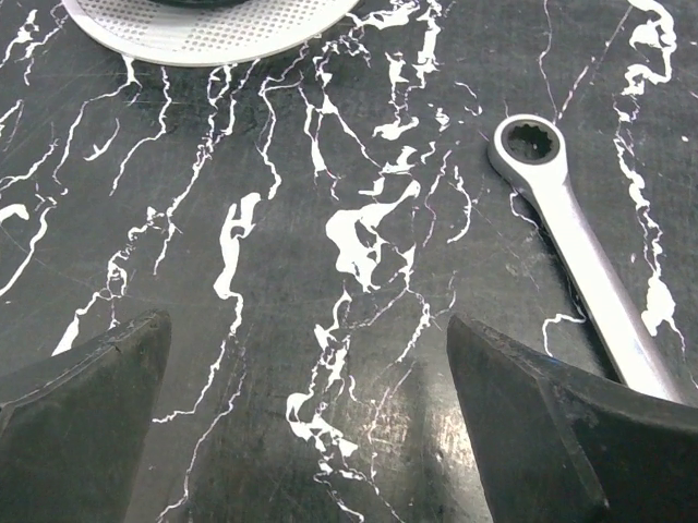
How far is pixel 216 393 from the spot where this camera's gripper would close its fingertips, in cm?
5.8

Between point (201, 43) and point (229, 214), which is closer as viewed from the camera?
point (229, 214)

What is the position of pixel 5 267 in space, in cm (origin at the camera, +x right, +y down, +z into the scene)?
(-15.3, 0.3, 19.7)

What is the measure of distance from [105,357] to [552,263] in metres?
0.176

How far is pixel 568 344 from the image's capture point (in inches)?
7.53

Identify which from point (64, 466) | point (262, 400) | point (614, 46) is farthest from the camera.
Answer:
point (614, 46)

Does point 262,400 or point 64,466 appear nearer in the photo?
point 64,466

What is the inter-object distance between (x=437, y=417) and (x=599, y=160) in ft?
0.470

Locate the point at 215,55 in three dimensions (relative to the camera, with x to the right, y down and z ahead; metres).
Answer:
(-0.071, -0.110, 0.246)

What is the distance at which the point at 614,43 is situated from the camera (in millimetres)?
259

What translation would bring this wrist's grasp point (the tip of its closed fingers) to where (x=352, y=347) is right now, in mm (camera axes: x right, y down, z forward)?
(15, 15, 39)

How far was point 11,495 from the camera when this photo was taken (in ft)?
0.224

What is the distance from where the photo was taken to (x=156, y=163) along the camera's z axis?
22.1cm

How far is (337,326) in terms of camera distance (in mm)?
191

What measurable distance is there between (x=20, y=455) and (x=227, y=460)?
0.353ft

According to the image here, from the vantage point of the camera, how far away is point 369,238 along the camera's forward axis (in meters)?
0.208

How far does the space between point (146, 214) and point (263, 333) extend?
0.263 ft

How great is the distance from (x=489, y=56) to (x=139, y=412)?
0.238 m

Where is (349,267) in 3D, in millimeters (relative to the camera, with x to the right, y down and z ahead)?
(0, 3, 202)

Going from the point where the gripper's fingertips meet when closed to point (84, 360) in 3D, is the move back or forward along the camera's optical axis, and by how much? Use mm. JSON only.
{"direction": "back", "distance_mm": 54}

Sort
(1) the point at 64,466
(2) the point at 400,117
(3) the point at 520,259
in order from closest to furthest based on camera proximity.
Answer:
1. (1) the point at 64,466
2. (3) the point at 520,259
3. (2) the point at 400,117

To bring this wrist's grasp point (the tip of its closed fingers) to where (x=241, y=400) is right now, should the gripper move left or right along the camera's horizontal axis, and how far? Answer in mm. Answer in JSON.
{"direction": "left", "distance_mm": 28}

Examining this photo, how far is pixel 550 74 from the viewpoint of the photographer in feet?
0.818

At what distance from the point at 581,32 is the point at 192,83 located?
21.0 cm

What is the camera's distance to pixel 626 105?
0.242 m

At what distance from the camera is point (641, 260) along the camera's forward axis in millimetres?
207

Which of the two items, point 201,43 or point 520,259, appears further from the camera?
point 201,43
